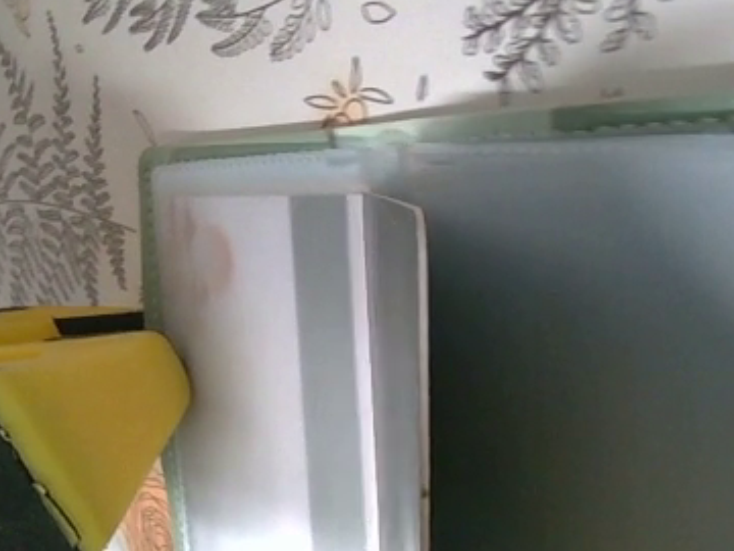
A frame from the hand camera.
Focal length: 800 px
Of the spot at pixel x=241, y=341 and the spot at pixel x=494, y=433, the one with the larger depth is the spot at pixel x=241, y=341.
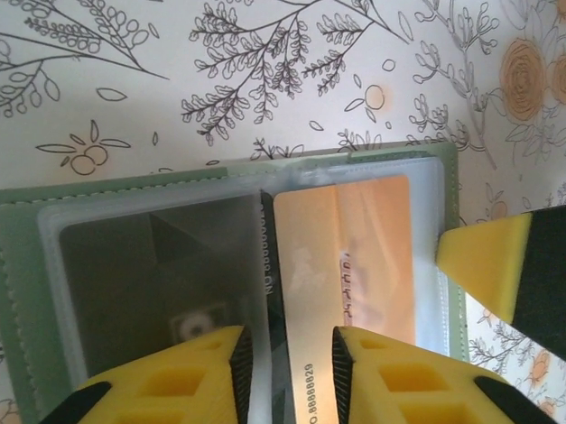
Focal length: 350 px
Of the spot at pixel x=64, y=292 and the spot at pixel x=429, y=233, the one with the larger depth is the spot at pixel x=429, y=233.
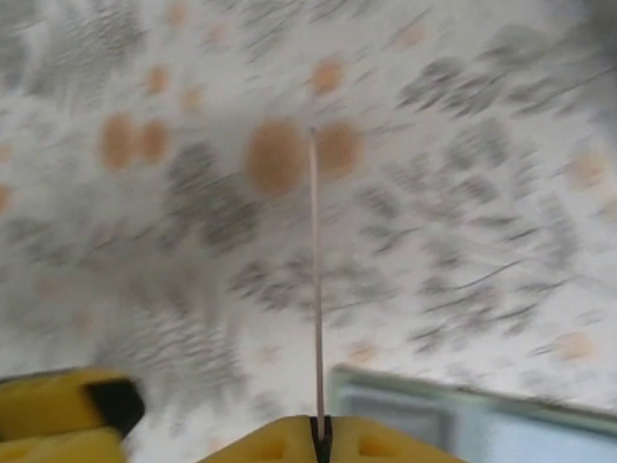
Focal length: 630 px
Of the spot at pixel x=135, y=57 and the spot at pixel x=531, y=102, the one with the larger depth is the spot at pixel x=135, y=57.
